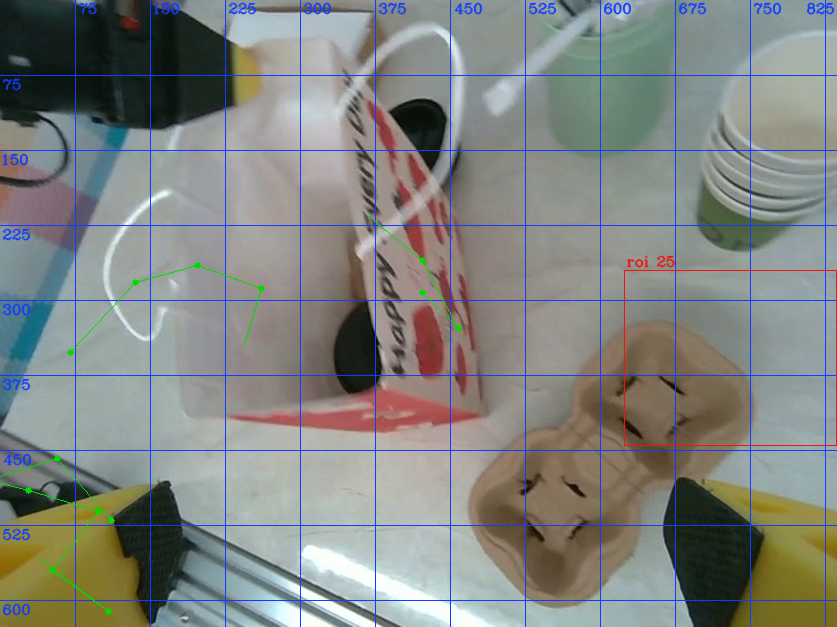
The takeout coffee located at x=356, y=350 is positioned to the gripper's left.
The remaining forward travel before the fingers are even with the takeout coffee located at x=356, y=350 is 313 mm.
